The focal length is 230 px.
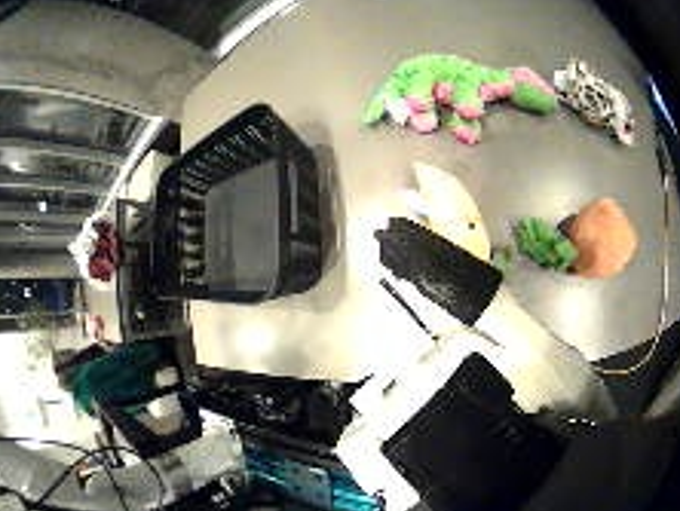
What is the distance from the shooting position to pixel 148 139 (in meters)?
1.710

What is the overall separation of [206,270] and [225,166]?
0.861ft

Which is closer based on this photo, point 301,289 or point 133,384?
point 301,289

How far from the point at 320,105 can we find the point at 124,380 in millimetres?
2321

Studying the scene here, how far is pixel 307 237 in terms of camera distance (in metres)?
0.342

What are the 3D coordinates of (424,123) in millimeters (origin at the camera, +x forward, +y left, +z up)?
(316, -130, 192)

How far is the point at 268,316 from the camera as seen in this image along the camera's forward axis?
0.430m

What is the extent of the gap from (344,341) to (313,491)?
28.4 cm

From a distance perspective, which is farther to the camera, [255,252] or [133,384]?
[133,384]

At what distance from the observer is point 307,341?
1.276 feet

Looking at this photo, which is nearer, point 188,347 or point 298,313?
point 298,313

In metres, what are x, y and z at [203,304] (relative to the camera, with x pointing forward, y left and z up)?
(0.525, 0.354, -0.125)

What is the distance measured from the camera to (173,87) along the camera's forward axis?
1.021m

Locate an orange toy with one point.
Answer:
[601, 234]

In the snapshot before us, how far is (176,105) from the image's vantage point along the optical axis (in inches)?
45.65

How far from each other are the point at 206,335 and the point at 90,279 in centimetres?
139.6

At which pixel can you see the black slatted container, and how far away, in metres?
(246, 215), 0.471 metres

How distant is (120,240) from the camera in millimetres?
1028

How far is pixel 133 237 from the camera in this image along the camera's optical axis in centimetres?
218.2
